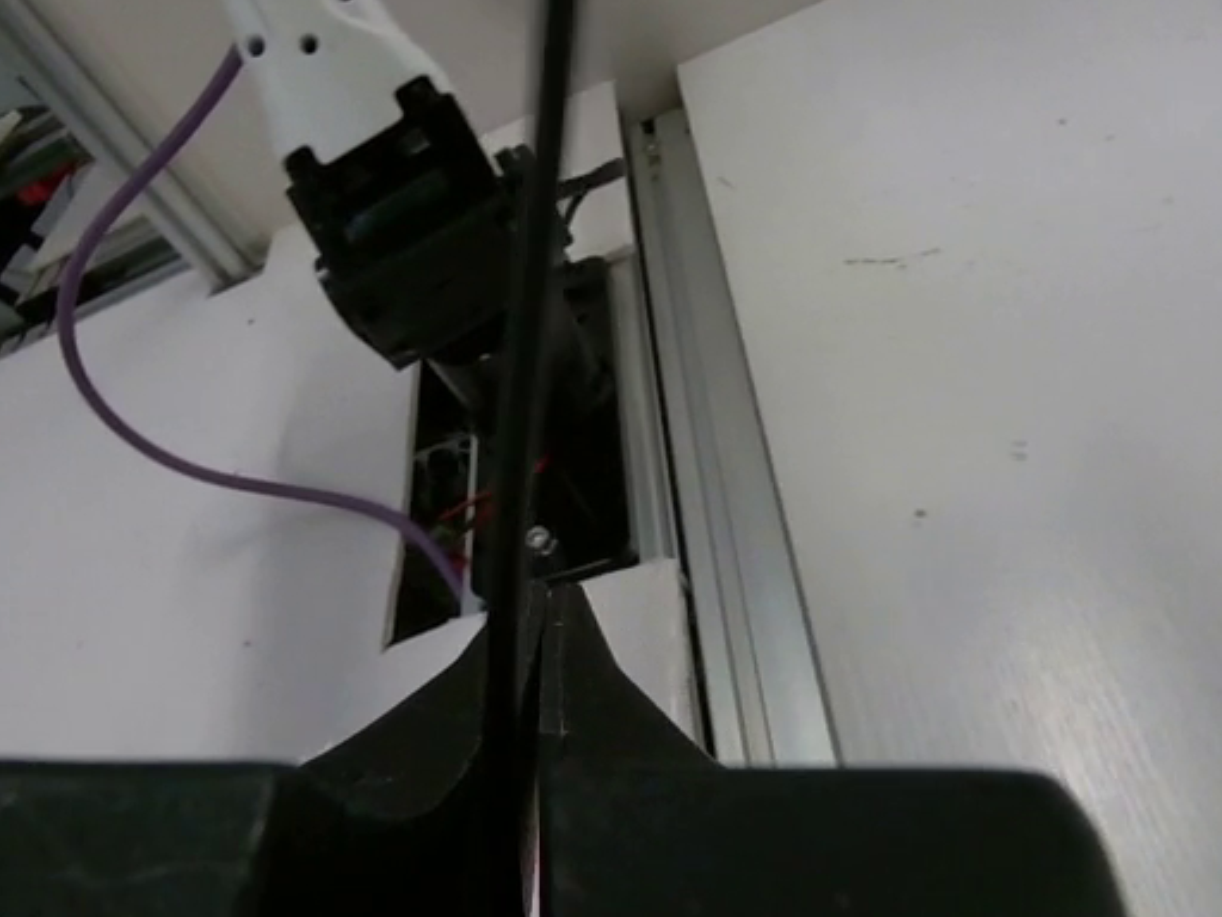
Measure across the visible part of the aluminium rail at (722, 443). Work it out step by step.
True span: about 4.0 cm
Edge pixels: (670, 455), (764, 434)
Span in the image = sqrt((764 - 670)^2 + (455 - 434)^2) = 96 px
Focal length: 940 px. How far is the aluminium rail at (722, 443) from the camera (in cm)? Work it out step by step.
Depth = focal length * true span / span in the image = 940 * 4.0 / 96 = 39.2 cm
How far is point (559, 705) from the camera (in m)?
0.094
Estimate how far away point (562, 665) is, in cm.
10.6
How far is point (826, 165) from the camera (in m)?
0.469
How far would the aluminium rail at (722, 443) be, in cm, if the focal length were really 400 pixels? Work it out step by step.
Depth = focal length * true span / span in the image = 400 * 4.0 / 96 = 16.7 cm
